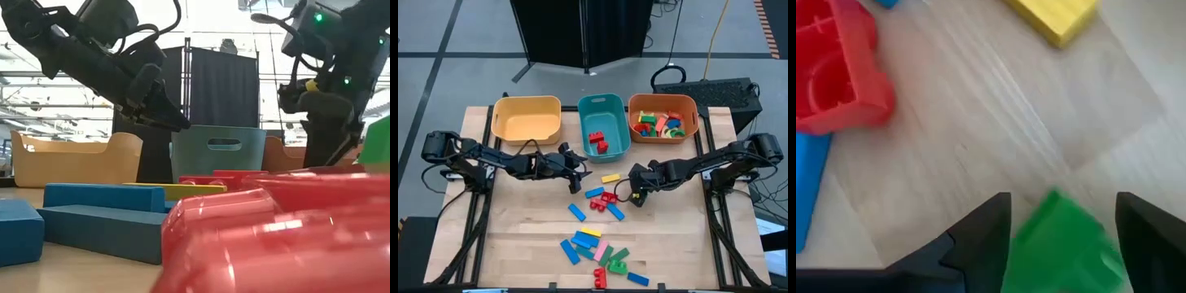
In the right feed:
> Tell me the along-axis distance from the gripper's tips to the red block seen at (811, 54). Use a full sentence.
The fingertips would come level with the red block seen at (811, 54) after a forward move of 0.024 m.
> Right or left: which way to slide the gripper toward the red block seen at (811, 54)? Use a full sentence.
For alignment with the red block seen at (811, 54), the direction of travel is left.
